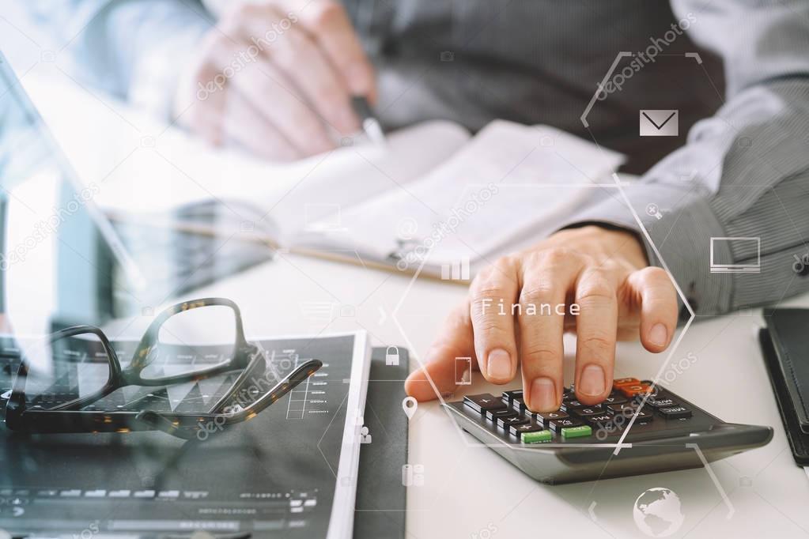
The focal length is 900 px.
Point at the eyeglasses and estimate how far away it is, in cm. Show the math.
Location: (151, 378)
Endpoints: (10, 395), (319, 361)
Apparent size = √((319 - 10)² + (395 - 361)²) = 311 px
Real size ≈ 15.4 cm
Distance = focal length · real size / apparent size = 900 · 15.4 / 311 = 44.6 cm
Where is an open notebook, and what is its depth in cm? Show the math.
Location: (342, 186)
Endpoints: (75, 166), (609, 182)
Apparent size = √((609 - 75)² + (182 - 166)²) = 534 px
Real size ≈ 38.4 cm
Distance = focal length · real size / apparent size = 900 · 38.4 / 534 = 64.7 cm
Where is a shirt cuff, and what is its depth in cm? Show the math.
Location: (671, 239)
Endpoints: (610, 190), (731, 288)
Apparent size = √((731 - 610)² + (288 - 190)²) = 156 px
Real size ≈ 9.0 cm
Distance = focal length · real size / apparent size = 900 · 9.0 / 156 = 51.9 cm
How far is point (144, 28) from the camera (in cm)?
78.9
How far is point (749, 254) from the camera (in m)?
0.50
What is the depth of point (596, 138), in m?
0.65
